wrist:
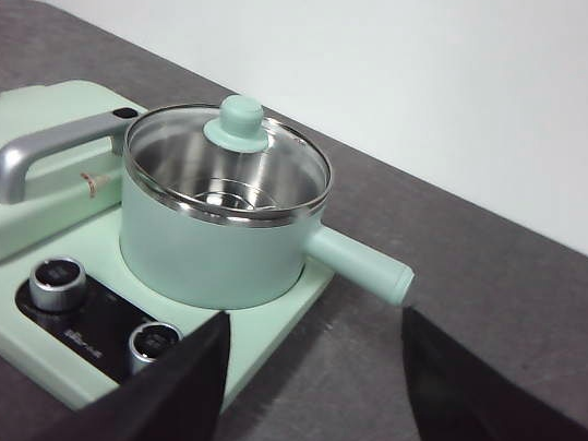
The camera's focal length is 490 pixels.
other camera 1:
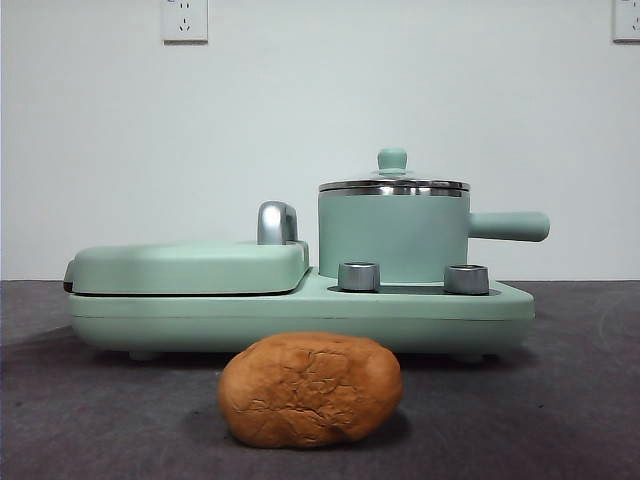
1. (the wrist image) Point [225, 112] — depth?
about 350mm
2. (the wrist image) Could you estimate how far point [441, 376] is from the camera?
about 91mm
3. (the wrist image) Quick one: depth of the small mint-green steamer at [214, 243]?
about 330mm
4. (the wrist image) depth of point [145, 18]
about 877mm
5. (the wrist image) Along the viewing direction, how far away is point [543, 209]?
about 690mm
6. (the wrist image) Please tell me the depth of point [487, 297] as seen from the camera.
about 545mm
